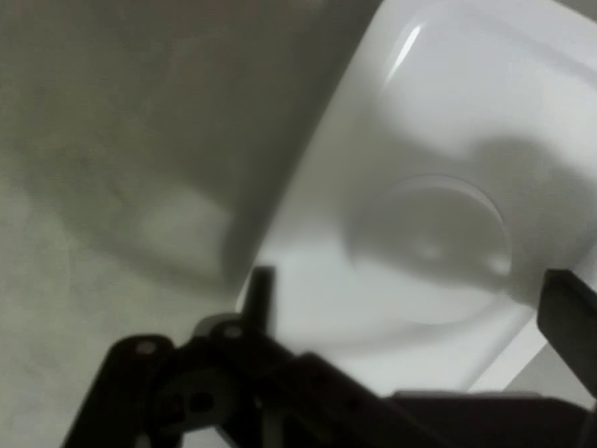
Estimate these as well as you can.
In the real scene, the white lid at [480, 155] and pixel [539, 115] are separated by 2.4 centimetres, point to point.
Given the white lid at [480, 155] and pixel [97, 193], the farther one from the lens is pixel [97, 193].
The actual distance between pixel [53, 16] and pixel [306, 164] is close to 11.8 centimetres.
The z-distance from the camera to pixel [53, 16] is 20.3 centimetres.
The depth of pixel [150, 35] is 19.6 centimetres.
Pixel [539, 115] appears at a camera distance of 17.2 centimetres.
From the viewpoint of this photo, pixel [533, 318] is 20.2 centimetres away.
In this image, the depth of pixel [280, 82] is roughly 19.1 centimetres.
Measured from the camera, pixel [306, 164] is 20.1 centimetres away.
